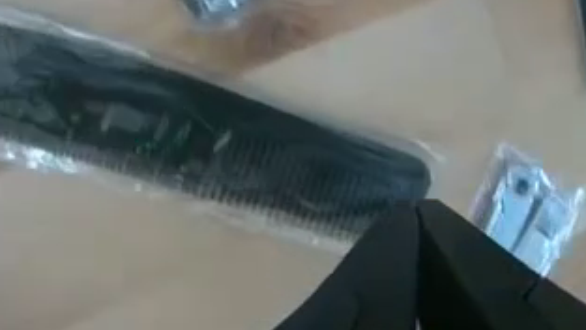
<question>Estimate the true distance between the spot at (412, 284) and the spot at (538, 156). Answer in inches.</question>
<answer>4.9 in</answer>
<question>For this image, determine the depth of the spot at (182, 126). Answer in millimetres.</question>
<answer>165 mm</answer>
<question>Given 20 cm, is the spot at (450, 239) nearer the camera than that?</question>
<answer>yes</answer>
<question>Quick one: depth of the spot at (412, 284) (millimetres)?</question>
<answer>72 mm</answer>
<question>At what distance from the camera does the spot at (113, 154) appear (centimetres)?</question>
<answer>16.3 cm</answer>
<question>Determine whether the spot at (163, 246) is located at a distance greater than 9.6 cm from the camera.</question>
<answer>yes</answer>
